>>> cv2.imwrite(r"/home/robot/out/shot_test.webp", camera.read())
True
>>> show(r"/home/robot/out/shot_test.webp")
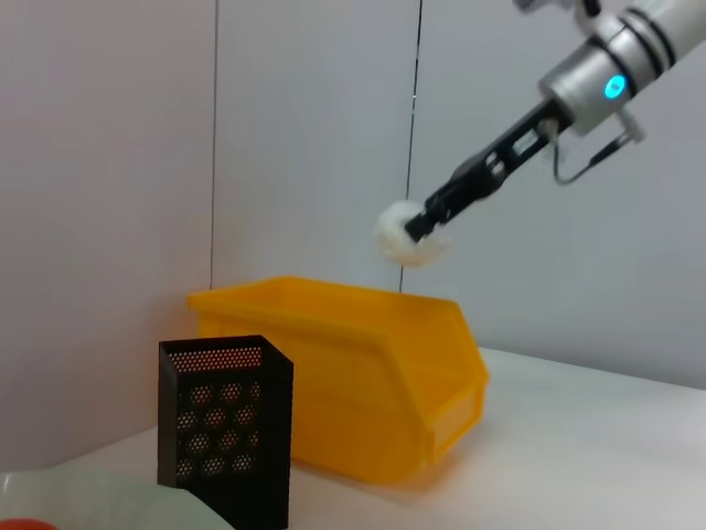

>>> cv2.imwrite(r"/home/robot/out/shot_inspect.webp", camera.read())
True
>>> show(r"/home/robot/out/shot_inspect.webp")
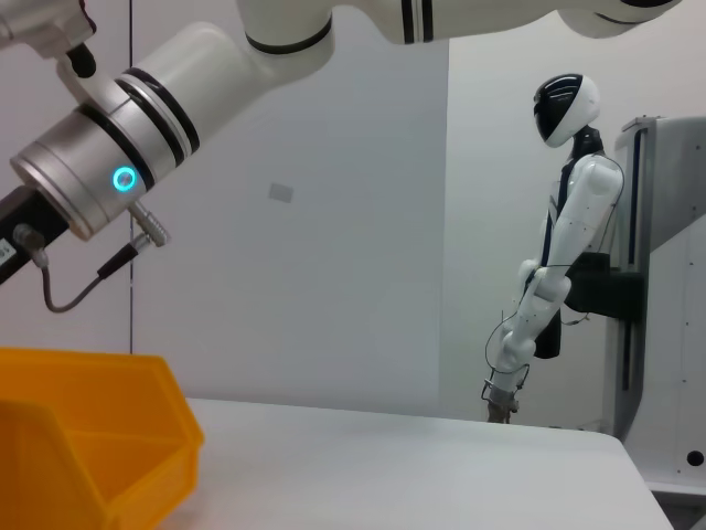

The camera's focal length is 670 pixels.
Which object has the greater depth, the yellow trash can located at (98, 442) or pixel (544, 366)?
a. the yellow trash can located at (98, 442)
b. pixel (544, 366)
b
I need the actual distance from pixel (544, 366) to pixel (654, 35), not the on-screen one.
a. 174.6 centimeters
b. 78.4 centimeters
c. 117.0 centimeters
c
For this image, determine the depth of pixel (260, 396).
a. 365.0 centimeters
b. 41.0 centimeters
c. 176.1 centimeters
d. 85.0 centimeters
d
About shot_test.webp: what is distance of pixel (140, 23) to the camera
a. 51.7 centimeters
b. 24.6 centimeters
a
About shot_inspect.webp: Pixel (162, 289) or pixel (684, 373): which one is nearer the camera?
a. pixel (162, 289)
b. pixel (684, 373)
a
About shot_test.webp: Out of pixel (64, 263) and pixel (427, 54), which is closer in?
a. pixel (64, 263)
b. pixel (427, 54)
a
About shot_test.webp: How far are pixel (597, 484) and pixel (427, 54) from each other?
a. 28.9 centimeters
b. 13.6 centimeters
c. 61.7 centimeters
c
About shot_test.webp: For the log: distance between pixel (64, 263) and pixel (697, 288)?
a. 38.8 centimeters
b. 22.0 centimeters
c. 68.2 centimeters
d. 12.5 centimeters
c
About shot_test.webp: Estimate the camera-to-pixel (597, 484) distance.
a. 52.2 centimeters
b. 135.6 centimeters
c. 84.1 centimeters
a
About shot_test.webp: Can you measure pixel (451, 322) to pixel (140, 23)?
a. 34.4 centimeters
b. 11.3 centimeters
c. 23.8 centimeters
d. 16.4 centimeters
a
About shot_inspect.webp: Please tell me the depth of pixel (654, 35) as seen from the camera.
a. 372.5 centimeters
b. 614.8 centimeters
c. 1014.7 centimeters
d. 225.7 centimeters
d
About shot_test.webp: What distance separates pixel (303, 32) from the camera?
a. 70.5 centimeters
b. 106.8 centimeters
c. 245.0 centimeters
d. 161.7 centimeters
a
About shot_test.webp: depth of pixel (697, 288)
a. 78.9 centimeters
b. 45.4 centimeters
a
